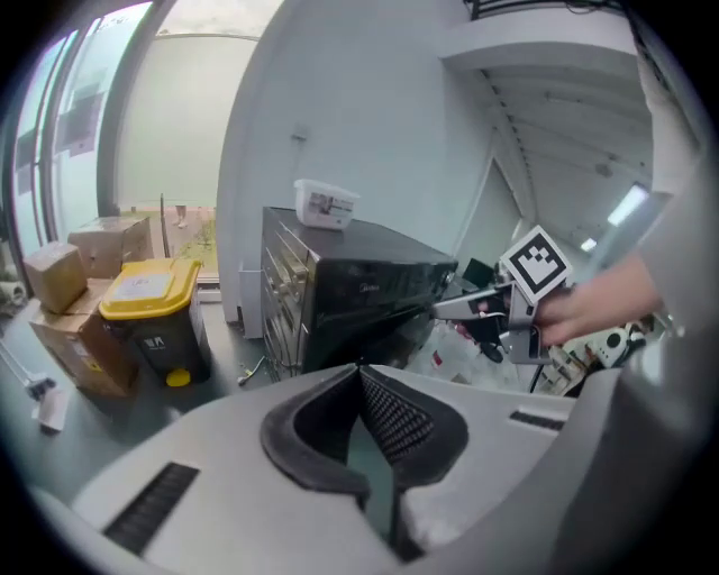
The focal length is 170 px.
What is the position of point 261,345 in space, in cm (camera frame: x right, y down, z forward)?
(-59.1, 39.1, 92.7)

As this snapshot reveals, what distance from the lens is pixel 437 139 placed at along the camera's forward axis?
3.472 ft

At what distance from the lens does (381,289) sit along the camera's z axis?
0.333m

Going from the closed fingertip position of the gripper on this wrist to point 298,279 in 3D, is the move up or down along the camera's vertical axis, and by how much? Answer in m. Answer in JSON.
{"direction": "up", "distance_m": 0.058}

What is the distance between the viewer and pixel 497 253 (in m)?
3.417

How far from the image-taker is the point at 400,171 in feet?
3.536

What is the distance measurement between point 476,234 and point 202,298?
11.368ft

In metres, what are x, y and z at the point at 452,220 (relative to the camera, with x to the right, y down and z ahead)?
(1.050, -0.681, 1.668)

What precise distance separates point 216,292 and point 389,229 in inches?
51.37

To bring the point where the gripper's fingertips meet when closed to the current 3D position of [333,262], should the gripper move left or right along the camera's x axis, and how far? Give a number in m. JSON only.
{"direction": "left", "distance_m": 0.042}

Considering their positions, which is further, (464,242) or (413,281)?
(464,242)

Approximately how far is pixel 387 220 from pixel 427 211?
475mm

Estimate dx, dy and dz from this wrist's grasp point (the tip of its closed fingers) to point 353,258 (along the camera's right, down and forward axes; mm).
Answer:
(-14, -90, 150)

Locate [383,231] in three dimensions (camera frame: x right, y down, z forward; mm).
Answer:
(104, -198, 646)

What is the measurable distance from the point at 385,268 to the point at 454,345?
3.488 ft

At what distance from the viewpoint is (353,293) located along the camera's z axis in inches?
11.42

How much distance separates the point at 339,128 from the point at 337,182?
31.8 cm

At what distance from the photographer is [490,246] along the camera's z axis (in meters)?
2.916

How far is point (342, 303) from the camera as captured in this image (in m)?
0.283

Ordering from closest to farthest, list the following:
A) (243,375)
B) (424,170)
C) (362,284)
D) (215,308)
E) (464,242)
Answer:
(362,284)
(243,375)
(215,308)
(424,170)
(464,242)

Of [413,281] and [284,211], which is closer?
[413,281]

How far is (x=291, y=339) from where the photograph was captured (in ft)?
1.085

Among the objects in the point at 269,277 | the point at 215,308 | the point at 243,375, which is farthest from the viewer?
the point at 215,308

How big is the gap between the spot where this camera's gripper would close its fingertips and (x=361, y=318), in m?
0.227

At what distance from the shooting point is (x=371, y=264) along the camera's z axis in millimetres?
283

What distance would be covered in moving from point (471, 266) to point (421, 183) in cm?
162.8

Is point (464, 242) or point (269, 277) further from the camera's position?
point (464, 242)
